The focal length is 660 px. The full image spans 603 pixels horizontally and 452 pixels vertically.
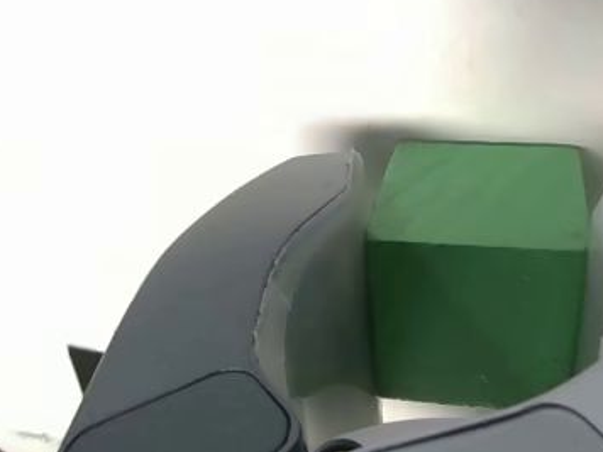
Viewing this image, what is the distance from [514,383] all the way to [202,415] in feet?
0.225

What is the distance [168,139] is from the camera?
0.172 m

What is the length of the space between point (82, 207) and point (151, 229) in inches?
0.85

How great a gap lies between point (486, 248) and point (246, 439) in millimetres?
57

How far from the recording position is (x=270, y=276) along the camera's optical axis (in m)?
0.089

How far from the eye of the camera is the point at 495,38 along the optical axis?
0.133 meters

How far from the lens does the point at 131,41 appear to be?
16.0cm

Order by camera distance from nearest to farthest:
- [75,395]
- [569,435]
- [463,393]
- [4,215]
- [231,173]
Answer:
[569,435] → [463,393] → [231,173] → [4,215] → [75,395]

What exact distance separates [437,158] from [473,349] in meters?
0.042

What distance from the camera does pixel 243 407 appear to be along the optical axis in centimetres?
7.3

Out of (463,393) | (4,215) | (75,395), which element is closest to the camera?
(463,393)

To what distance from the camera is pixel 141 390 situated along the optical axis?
7.7cm

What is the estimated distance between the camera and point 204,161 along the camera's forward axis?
0.173 meters

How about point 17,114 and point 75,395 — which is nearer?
point 17,114

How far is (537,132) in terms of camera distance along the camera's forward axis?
0.141 meters

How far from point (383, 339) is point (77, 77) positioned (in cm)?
10.3

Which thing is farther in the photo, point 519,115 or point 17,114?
point 17,114

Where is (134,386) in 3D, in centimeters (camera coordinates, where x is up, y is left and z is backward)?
(-1.8, 1.9, -7.8)

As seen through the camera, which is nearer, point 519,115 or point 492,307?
point 492,307

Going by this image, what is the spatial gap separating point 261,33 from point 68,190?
0.079 m

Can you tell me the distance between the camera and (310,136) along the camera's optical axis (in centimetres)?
15.9

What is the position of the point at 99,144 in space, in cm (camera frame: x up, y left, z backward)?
(2.2, 5.3, -18.0)

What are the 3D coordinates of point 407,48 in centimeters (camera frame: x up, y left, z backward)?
(3.8, -2.3, -14.0)
